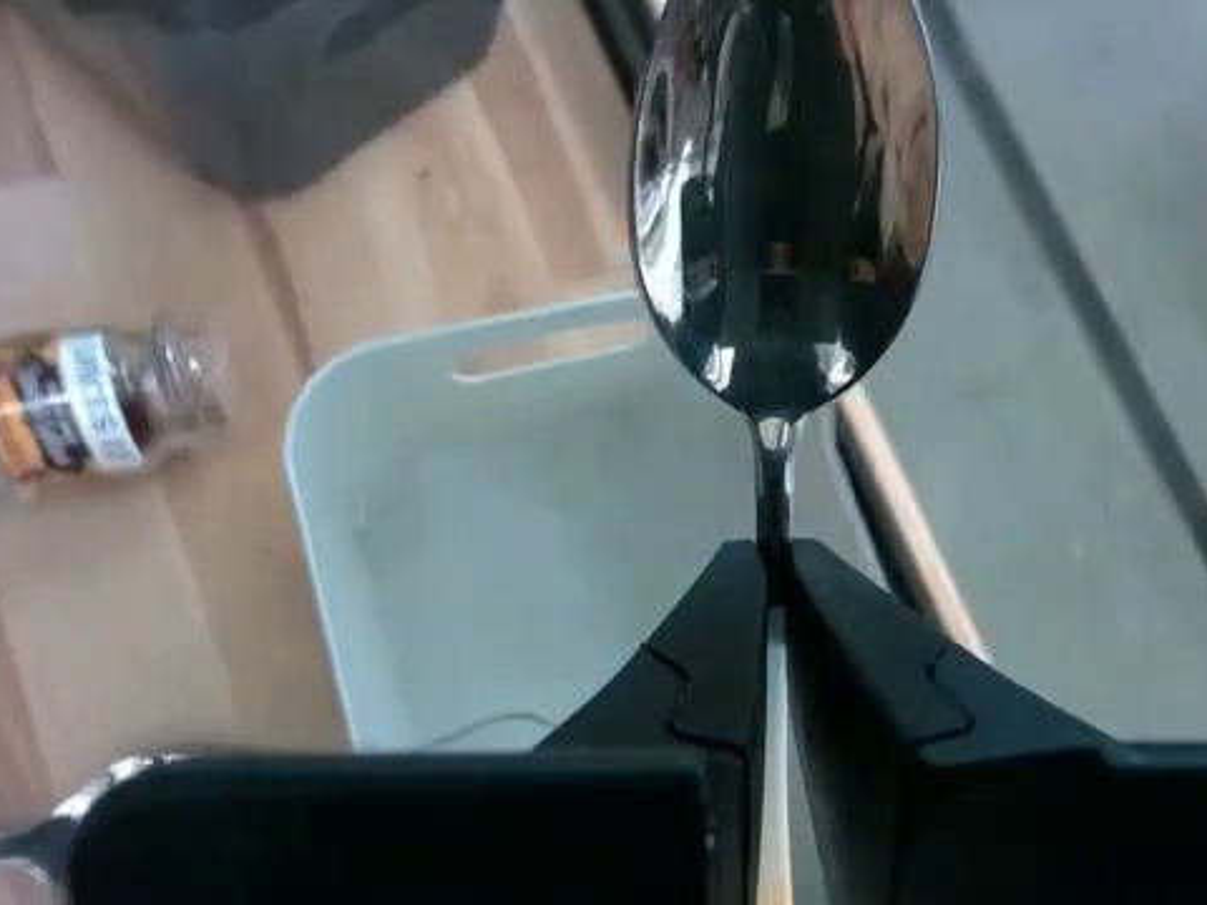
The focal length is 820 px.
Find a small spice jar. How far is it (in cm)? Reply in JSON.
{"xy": [84, 398], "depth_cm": 19.8}
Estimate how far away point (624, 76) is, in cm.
31.7
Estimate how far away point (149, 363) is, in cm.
20.8
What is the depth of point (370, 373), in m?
0.187
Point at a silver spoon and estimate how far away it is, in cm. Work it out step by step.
Pixel: (783, 187)
Edges: (639, 277), (919, 277)
Apparent size = 919 − 639 = 280 px
Physical size ≈ 3.3 cm
Distance from the camera = focal length × physical size / apparent size = 820 × 3.3 / 280 = 9.7 cm
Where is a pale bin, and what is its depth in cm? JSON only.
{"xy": [541, 539], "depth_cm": 26.0}
